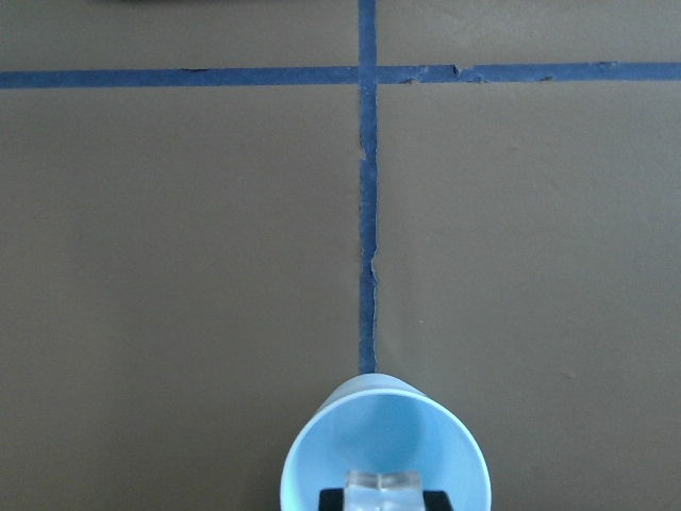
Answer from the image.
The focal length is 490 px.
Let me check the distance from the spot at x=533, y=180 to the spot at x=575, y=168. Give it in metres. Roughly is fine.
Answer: 0.02 m
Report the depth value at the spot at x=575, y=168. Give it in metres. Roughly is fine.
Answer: 0.27 m
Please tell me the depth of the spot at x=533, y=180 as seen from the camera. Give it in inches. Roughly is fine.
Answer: 10 in
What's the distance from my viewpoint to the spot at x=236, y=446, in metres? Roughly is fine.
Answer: 0.26 m
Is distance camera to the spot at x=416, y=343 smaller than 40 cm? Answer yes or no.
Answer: yes
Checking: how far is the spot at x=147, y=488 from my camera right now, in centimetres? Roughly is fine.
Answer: 27 cm
